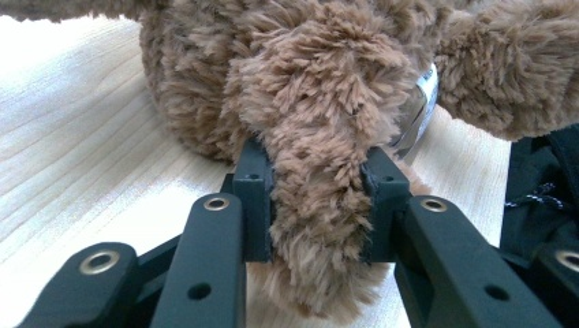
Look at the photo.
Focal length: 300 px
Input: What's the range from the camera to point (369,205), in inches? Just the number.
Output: 3.1
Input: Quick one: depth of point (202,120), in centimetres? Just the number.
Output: 12.2
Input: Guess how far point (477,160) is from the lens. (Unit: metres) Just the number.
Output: 0.191
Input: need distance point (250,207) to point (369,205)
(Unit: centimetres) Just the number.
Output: 3.2
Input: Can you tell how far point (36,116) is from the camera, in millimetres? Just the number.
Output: 139
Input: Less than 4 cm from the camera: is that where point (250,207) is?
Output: no
